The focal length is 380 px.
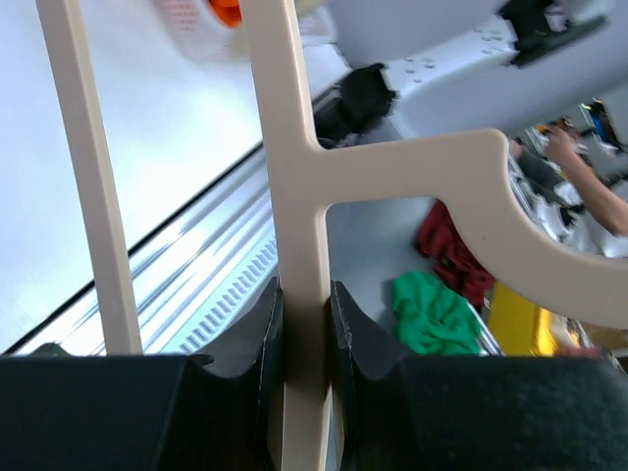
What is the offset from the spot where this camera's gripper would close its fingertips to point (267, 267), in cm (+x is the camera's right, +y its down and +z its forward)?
(-6.3, 1.9, 36.3)

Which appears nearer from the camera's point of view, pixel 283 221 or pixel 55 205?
pixel 283 221

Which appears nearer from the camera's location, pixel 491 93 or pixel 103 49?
pixel 103 49

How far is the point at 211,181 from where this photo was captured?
49.3 cm

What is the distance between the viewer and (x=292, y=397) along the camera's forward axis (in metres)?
0.126

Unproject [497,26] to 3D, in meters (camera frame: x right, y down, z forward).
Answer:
(0.264, -0.307, 0.547)

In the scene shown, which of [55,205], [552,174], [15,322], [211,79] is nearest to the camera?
[15,322]

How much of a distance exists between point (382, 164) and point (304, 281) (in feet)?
0.139

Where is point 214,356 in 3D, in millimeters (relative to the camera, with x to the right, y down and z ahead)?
(-20, 23, 75)

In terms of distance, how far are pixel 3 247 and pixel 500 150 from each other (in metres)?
0.391

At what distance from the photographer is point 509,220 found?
0.099 m

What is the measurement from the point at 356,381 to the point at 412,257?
2.366ft

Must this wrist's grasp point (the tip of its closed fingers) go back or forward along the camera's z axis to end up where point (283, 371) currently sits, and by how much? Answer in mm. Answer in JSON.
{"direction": "back", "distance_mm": 32}

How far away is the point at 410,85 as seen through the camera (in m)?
0.561

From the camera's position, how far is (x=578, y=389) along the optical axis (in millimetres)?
32

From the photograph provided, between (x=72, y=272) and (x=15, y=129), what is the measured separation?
0.146 metres

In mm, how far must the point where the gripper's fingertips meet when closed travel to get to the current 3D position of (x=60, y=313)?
300

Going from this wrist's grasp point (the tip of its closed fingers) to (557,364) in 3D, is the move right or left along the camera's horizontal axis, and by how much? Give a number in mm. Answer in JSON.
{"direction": "right", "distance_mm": 24}

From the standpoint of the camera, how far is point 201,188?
1.571ft

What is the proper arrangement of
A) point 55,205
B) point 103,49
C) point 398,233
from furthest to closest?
point 398,233, point 103,49, point 55,205

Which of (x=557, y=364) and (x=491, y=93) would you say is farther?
(x=491, y=93)

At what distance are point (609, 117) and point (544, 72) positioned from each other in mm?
233

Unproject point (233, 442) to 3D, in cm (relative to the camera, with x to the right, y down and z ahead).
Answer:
(-1.2, 3.0, 5.7)

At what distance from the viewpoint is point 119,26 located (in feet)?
1.533

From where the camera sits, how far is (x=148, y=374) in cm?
3.3

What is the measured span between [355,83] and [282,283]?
521 millimetres

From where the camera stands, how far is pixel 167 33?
51.5 cm
